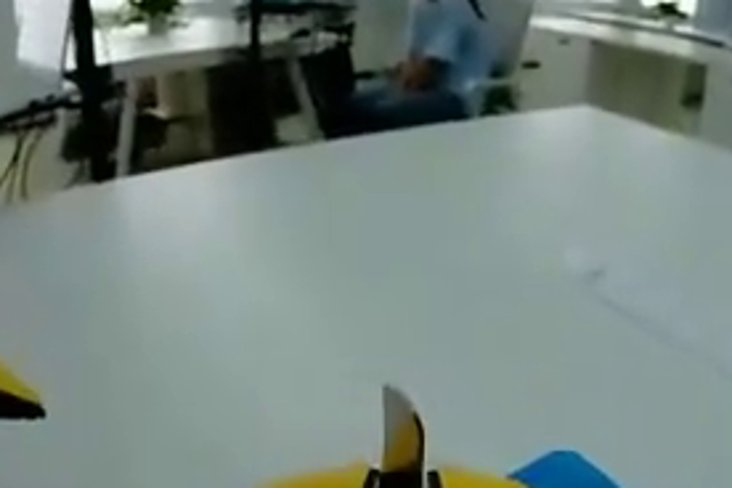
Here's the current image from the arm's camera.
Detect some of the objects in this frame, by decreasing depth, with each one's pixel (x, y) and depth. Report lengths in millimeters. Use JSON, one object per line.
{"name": "white cabinet", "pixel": [555, 67], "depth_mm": 3160}
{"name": "white desk", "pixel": [133, 54], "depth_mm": 2012}

